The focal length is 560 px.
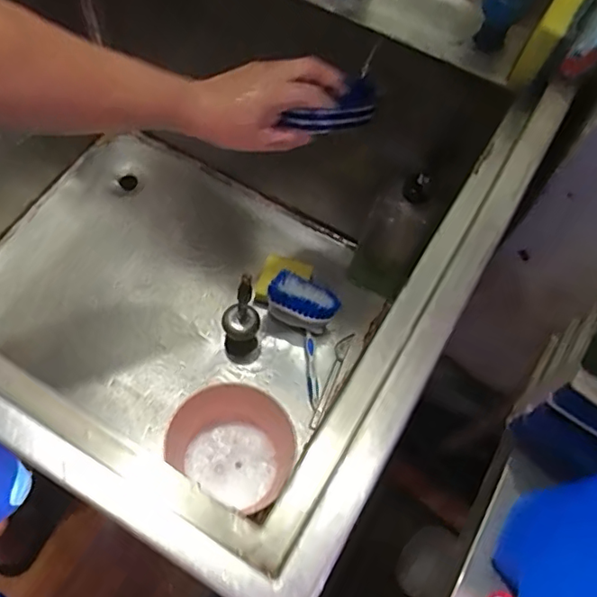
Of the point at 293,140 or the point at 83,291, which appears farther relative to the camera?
the point at 83,291

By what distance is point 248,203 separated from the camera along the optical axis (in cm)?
101.8

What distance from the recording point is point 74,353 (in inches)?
34.74

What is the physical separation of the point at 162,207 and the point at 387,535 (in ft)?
3.004

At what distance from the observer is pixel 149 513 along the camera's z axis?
37.3 cm

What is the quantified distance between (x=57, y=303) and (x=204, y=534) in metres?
0.671

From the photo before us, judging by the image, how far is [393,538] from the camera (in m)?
1.320

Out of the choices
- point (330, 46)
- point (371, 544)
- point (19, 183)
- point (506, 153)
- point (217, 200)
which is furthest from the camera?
point (371, 544)

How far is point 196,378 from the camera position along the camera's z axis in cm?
86.5

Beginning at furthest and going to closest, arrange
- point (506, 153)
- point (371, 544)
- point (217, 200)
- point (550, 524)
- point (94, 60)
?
1. point (371, 544)
2. point (217, 200)
3. point (506, 153)
4. point (550, 524)
5. point (94, 60)

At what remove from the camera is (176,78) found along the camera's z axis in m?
0.510

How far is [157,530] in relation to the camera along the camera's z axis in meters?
0.370

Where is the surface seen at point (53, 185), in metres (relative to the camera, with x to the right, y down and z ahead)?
(-0.454, -0.209, 1.009)

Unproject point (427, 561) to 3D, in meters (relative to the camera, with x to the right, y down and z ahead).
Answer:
(0.259, 0.537, 1.145)

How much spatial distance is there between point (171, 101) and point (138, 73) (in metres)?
0.036

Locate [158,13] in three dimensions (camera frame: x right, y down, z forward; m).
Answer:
(-0.198, -0.396, 0.793)

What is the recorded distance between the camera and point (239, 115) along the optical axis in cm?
51.5

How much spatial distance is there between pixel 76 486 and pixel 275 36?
0.583 meters

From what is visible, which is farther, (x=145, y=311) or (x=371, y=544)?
(x=371, y=544)

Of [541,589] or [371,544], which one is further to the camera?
[371,544]

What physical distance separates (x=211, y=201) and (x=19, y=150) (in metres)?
0.330

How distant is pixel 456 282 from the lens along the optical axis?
513mm

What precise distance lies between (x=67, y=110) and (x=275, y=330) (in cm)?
52.9
